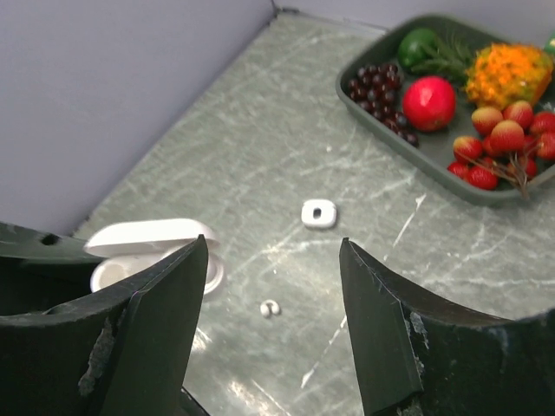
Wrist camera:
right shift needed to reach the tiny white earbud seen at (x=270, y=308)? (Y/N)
N
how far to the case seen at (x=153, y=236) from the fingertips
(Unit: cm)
6.0 cm
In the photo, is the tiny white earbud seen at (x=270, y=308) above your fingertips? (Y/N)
N
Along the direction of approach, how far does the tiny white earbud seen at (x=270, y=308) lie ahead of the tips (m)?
0.121 m
